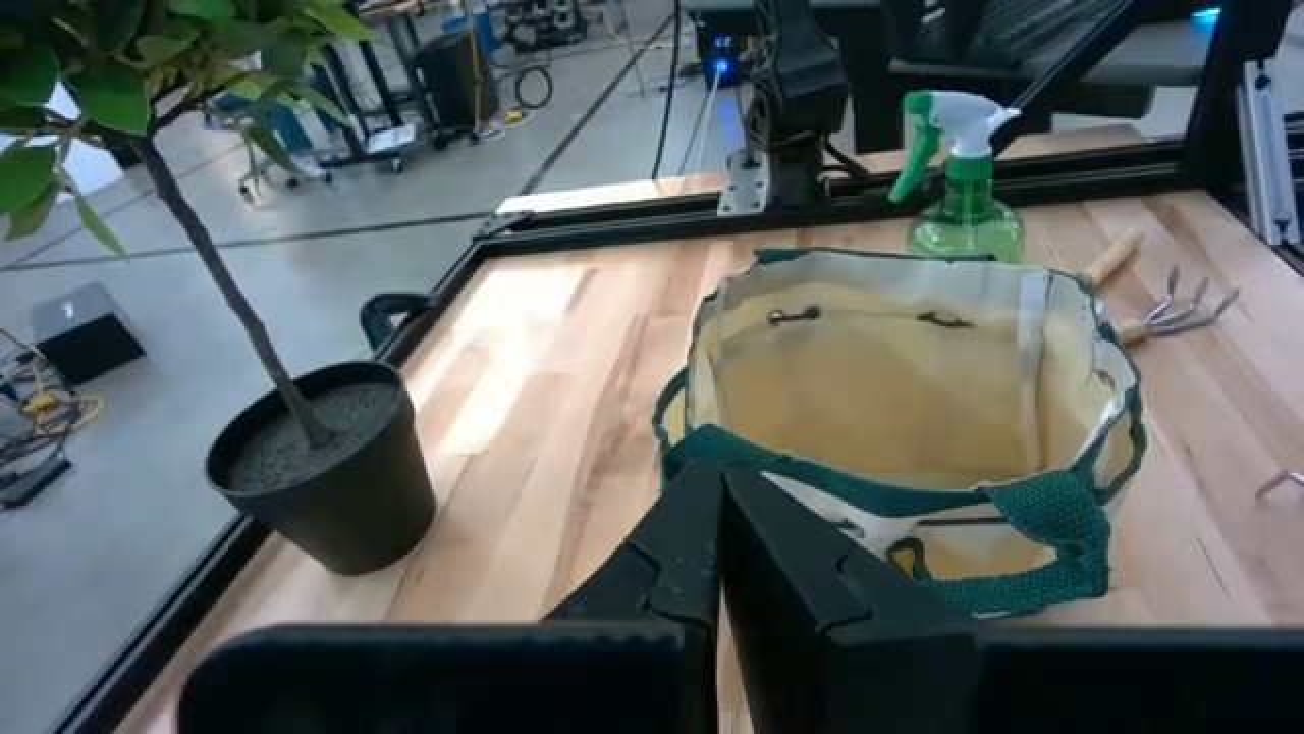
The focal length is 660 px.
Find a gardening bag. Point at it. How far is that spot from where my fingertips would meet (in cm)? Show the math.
Where the fingertips would meet: at (719, 488), depth ≈ 11.0 cm
Gardening bag: at (911, 384), depth ≈ 34.1 cm
Forward = object depth - fingertip depth = 34.1 - 11.0 = 23.1 cm
Right of the fingertips ≈ 12.1 cm
Down from the fingertips ≈ -1.3 cm
Total distance = sqrt(forward^2 + right^2 + down^2) = sqrt(23.1^2 + 12.1^2 + (-1.3)^2) = 26.1 cm
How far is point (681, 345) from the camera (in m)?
0.558
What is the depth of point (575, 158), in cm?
363.6
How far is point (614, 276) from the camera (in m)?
0.679
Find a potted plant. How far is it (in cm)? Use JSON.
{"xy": [314, 467], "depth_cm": 38.4}
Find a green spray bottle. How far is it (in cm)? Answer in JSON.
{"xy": [966, 225], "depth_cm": 47.8}
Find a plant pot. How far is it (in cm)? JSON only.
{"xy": [347, 502], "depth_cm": 37.5}
